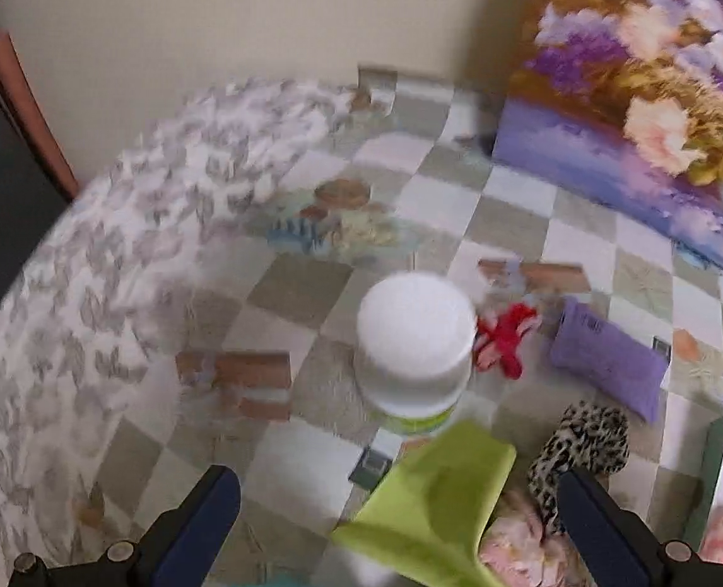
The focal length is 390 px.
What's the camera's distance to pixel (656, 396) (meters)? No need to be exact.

0.22

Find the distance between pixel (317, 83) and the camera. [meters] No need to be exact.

0.49

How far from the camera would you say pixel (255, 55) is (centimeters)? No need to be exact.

51

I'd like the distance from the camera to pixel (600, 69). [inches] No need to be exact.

10

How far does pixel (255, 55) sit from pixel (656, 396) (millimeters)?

655

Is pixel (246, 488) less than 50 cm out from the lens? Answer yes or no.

yes

